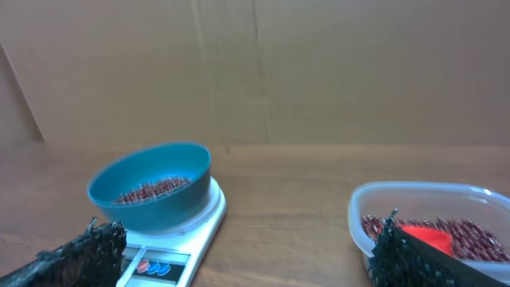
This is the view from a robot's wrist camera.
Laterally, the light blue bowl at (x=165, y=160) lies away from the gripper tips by 6.0 inches left.
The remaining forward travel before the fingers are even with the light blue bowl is 12.5 inches.
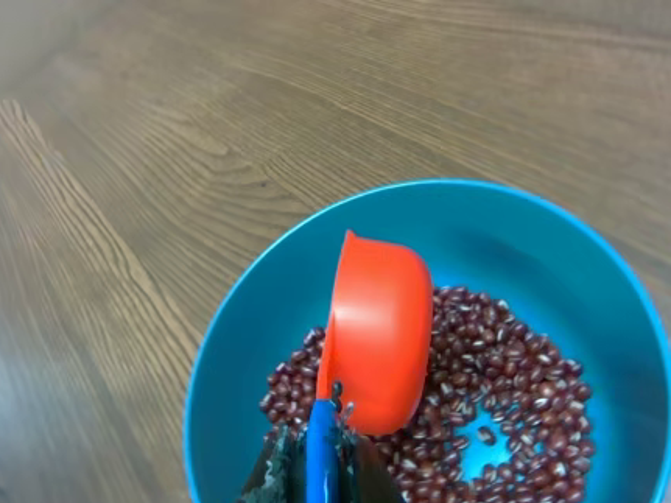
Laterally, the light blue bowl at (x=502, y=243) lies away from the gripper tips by 2.8 inches right.
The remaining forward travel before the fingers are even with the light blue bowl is 5.3 inches.
